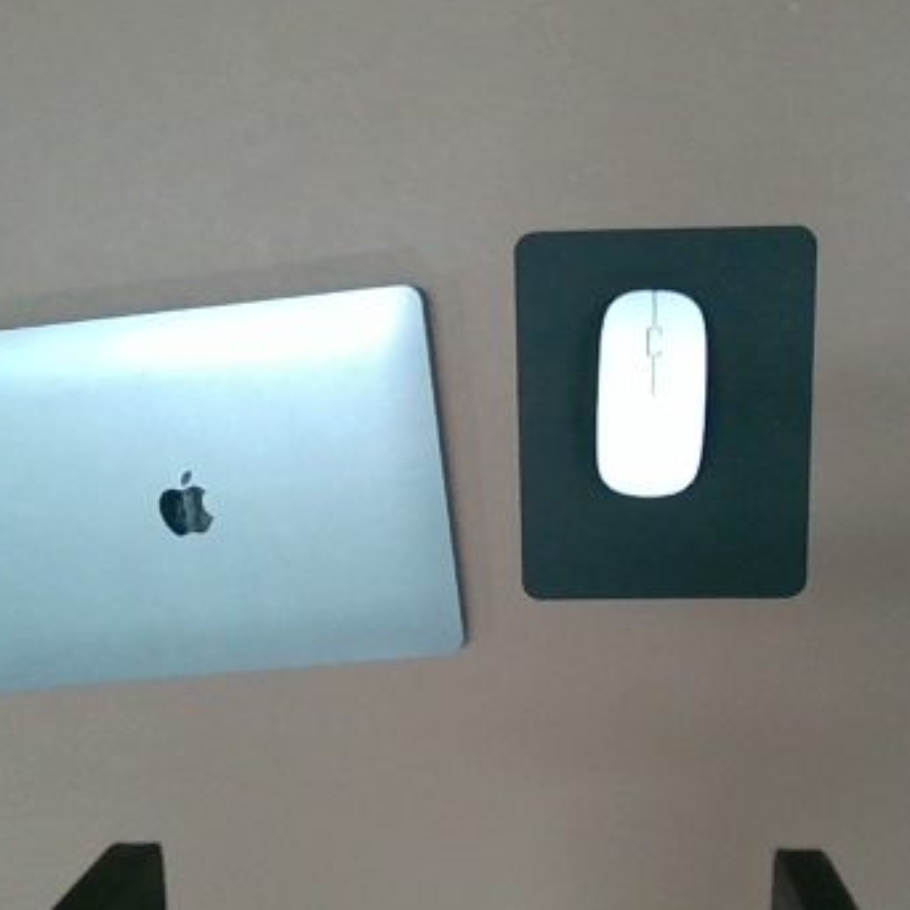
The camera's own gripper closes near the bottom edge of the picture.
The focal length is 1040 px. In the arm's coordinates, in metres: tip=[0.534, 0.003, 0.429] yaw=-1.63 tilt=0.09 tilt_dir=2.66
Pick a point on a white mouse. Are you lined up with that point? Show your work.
White mouse: pixel (650, 381)
Spot straight below the gripper: (544, 489)
Gap right in the image ≈ 0.058 m
Gap up in the image ≈ 0.062 m
Image right, in the arm's axes = (cos(yaw), sin(yaw)) = (cos(-1.63), sin(-1.63)) = (-0.059, -0.998)
Image up, in the arm's axes = (-sin(yaw), cos(yaw)) = (0.998, -0.059)
Move = gap right · image right + gap up · image up = 0.058 · (-0.059, -0.998) + 0.062 · (0.998, -0.059) = (0.058, -0.062) m
Goal = tip + move = (0.534, 0.003) + (0.058, -0.062) = (0.592, -0.059) m
Distance to move = √(0.058² + (-0.062)²) = 0.085 m
Lined up (within 0.02 m)? 0.085 ≥ 0.02, so no
